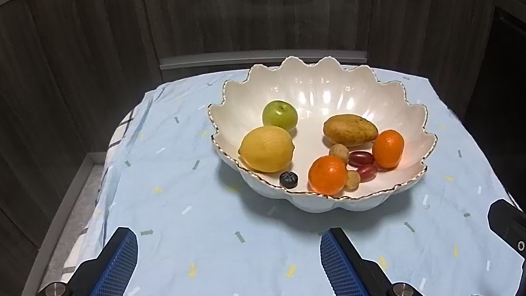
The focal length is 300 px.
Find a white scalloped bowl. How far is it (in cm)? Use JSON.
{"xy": [327, 87], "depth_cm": 43.3}
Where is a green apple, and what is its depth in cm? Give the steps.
Pixel: (280, 115)
Edges: (262, 110), (297, 119)
Apparent size = √((297 − 262)² + (119 − 110)²) = 36 px
Physical size ≈ 4.8 cm
Depth = focal length × physical size ÷ apparent size = 300 × 4.8 ÷ 36 = 40.0 cm
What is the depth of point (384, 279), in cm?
7.7
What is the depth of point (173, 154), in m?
0.399
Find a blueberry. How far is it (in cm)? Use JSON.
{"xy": [287, 179], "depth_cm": 33.1}
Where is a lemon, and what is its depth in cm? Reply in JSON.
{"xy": [267, 148], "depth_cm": 33.1}
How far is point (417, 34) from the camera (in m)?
0.645
